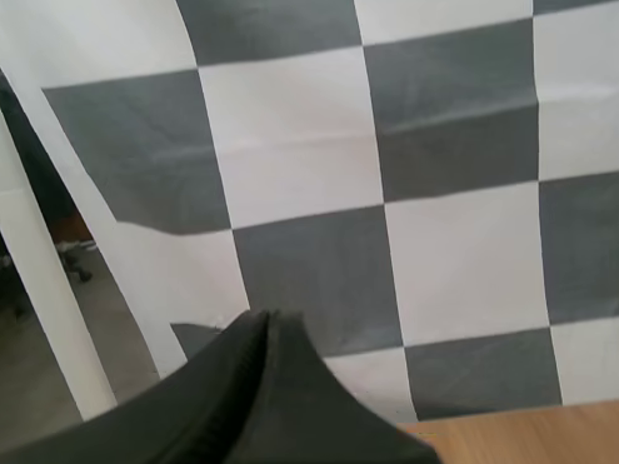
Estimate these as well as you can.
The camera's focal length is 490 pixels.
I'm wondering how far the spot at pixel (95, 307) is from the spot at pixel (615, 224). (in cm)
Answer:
About 246.6 centimeters.
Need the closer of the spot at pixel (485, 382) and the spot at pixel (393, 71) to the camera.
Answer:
The spot at pixel (393, 71).
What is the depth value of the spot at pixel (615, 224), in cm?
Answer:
About 47.6 centimeters.
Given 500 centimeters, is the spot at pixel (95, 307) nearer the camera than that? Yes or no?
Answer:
Yes.
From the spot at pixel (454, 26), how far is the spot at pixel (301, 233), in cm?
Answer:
About 23.8 centimeters.
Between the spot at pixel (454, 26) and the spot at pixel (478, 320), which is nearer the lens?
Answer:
The spot at pixel (454, 26).
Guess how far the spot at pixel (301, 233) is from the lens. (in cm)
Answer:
About 49.5 centimeters.
